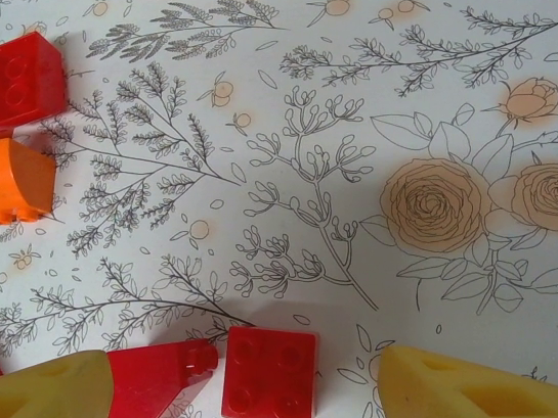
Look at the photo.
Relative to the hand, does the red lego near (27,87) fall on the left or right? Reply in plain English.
Left, judging by the image.

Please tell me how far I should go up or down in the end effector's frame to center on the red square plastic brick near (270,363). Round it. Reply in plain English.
It's 3 cm down in the gripper's frame.

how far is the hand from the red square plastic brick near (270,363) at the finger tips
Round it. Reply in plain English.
Around 5 cm, I'd say.

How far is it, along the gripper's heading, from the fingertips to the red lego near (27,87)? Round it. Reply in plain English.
Roughly 14 cm.

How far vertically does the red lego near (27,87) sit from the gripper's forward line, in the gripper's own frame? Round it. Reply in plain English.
That's 5 cm up, gripper frame.

